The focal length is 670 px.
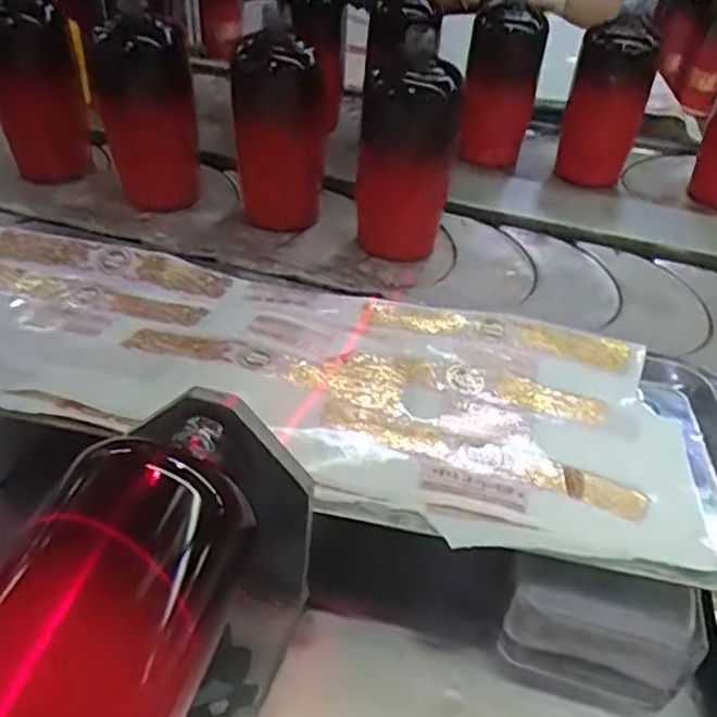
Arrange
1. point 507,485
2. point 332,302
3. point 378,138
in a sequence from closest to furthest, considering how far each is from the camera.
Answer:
point 507,485
point 332,302
point 378,138

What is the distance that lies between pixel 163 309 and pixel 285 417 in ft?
0.486

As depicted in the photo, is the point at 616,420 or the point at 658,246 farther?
the point at 658,246

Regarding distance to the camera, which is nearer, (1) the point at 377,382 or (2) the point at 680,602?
(2) the point at 680,602

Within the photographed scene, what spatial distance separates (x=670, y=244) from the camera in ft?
2.157

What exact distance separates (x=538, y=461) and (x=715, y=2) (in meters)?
0.940

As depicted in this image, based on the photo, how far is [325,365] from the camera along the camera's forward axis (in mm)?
436

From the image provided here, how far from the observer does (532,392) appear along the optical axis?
444 mm

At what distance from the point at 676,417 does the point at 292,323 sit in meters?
0.262

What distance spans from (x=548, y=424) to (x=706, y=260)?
0.348m

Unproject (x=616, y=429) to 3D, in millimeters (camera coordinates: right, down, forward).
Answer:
(163, 45, 423)

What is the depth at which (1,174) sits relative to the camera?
608mm

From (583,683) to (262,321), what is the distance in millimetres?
287

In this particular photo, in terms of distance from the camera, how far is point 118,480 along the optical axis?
0.246 meters

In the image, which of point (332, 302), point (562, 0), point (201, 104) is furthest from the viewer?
point (562, 0)

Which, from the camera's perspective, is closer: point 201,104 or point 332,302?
point 332,302

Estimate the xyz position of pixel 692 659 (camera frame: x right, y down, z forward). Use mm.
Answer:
(159, 143, 319)

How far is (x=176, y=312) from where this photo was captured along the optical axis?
47.8cm

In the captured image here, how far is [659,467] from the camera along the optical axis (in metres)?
0.397

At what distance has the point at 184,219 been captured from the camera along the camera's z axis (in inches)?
24.79

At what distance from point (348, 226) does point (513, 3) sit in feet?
0.988

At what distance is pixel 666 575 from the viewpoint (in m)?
0.322

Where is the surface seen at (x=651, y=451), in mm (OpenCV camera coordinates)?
(178, 57, 408)
